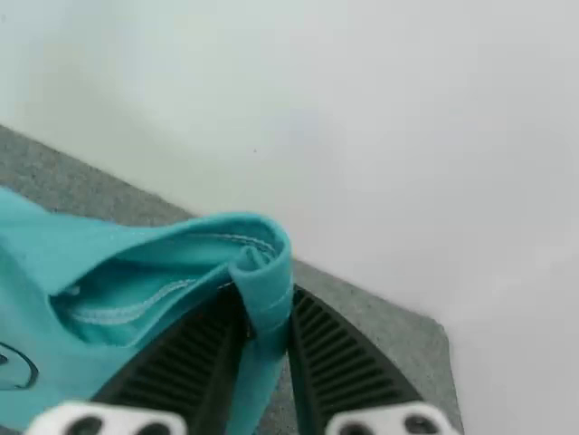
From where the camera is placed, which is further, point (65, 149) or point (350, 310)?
point (350, 310)

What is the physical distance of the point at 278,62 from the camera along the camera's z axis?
402 millimetres

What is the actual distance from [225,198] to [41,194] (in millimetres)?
203

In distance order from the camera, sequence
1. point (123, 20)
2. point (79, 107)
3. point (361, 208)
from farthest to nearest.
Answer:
point (361, 208) → point (79, 107) → point (123, 20)

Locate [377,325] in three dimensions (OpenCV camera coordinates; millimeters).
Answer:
(113, 153, 581)

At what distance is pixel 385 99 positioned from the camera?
1.377 feet

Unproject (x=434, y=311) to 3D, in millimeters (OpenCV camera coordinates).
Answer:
(219, 150, 657)

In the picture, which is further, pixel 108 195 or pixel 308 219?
pixel 308 219

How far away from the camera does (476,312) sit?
2.052 ft

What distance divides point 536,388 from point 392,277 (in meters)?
0.23

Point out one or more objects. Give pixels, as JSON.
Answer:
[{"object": "teal shirt", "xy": [127, 299]}]

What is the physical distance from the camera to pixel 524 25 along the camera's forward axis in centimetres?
35.8

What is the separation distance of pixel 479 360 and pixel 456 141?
1.109 feet

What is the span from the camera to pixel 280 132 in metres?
0.46

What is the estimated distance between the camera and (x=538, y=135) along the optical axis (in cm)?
43.4

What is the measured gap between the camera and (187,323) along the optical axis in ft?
0.33

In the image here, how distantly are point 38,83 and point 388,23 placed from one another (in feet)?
1.20

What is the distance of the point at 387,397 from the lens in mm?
84
